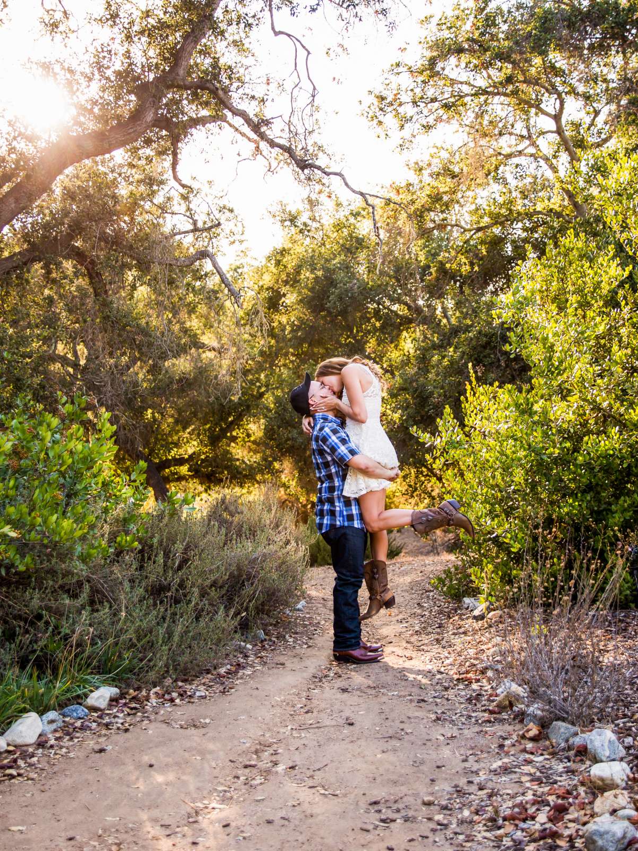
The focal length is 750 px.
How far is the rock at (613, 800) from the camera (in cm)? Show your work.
Endpoints: (593, 810), (630, 799)
Actual size ≈ 14.6 cm
Size in the image = √((630 - 593)² + (810 - 799)²) = 39 px
Distance from the camera = focal length · actual size / size in the image = 750 · 14.6 / 39 = 280.8 cm
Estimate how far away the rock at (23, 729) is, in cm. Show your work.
Endpoints: (7, 743), (41, 719)
Actual size ≈ 21.8 cm
Size in the image = √((41 - 7)² + (743 - 719)²) = 42 px
Distance from the camera = focal length · actual size / size in the image = 750 · 21.8 / 42 = 389.3 cm
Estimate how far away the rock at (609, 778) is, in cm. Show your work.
Endpoints: (588, 773), (629, 773)
Actual size ≈ 16.4 cm
Size in the image = 629 - 588 = 41 px
Distance from the camera = focal length · actual size / size in the image = 750 · 16.4 / 41 = 300.0 cm
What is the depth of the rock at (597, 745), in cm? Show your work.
Endpoints: (569, 746), (619, 742)
Actual size ≈ 21.8 cm
Size in the image = √((619 - 569)² + (746 - 742)²) = 50 px
Distance from the camera = focal length · actual size / size in the image = 750 · 21.8 / 50 = 327.0 cm
